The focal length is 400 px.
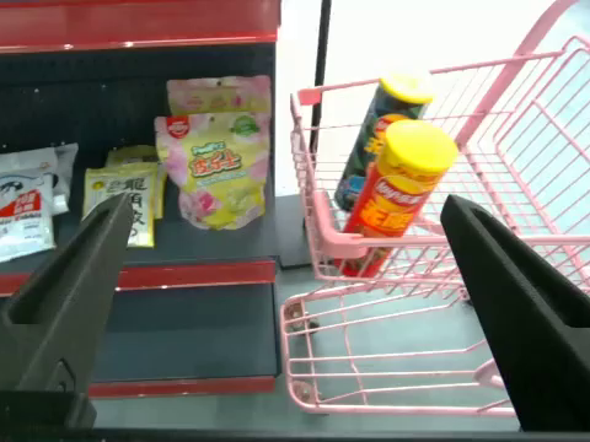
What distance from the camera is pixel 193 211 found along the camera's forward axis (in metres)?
0.671

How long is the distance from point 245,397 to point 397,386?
0.391 m

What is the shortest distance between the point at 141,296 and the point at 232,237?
0.487 meters

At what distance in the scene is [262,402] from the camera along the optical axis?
98.7 centimetres

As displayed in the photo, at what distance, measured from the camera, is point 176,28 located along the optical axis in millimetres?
345

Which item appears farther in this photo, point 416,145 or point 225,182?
point 225,182

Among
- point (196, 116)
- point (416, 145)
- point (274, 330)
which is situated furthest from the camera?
point (274, 330)

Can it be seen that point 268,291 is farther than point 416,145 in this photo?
Yes

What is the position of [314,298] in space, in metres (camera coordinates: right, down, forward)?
(0.048, 0.205, 1.065)

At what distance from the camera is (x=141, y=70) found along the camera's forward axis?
0.690 meters

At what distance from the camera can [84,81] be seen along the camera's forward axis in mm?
688

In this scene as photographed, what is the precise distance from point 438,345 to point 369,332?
0.185 meters

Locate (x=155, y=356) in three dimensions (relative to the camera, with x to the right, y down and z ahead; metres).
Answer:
(-0.333, 0.325, 0.935)

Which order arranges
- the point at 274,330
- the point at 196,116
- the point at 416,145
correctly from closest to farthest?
the point at 416,145
the point at 196,116
the point at 274,330

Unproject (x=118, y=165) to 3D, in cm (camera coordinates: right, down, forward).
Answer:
(-34.0, -10.8, 74.8)

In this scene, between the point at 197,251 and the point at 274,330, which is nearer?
the point at 197,251

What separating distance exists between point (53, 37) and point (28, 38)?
0.84 inches

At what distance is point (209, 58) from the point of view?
2.267 feet

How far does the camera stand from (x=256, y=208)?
0.700 metres

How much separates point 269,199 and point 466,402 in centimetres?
74.9

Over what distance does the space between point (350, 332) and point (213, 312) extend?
39.6cm

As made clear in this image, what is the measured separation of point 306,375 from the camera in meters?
0.922

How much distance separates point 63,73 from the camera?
2.205 feet
